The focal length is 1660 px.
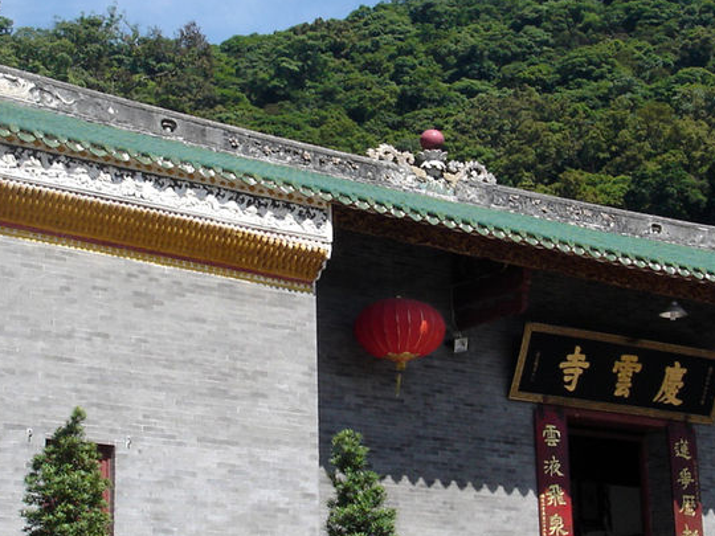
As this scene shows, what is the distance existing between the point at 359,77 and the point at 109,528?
34462mm

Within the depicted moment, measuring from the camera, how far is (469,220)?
1228cm

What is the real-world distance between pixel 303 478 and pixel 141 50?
98.4 feet

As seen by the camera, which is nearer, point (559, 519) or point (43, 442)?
point (43, 442)

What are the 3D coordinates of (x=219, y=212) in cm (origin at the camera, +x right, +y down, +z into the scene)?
(-95, -38, 1143)

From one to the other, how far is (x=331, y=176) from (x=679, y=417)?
12.9ft

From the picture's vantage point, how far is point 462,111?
39.8 m

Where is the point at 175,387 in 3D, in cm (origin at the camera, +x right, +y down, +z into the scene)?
(-122, 80, 1109)

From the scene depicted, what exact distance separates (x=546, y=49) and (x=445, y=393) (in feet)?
114

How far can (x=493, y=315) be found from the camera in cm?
1372

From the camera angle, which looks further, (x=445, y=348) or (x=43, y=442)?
(x=445, y=348)

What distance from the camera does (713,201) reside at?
36109mm

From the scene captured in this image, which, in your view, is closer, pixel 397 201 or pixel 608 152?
pixel 397 201

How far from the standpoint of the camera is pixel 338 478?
10.1 metres

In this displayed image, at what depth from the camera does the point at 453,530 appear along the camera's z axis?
13.5m

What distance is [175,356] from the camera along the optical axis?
11.2 m

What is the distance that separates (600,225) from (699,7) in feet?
116

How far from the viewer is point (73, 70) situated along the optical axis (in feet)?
126

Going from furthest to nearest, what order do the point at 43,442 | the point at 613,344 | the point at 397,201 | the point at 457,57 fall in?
the point at 457,57 → the point at 613,344 → the point at 397,201 → the point at 43,442

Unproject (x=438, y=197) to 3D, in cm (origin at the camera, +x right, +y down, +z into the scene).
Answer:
(72, -62, 1475)

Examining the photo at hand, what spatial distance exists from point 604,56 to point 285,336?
34929 millimetres

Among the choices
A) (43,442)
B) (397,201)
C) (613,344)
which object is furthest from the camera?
(613,344)

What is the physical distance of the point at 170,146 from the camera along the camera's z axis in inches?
514
